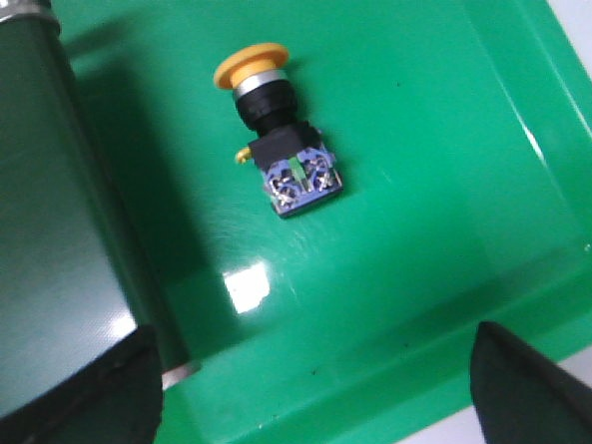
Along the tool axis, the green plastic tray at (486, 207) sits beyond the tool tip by 144 millimeters.
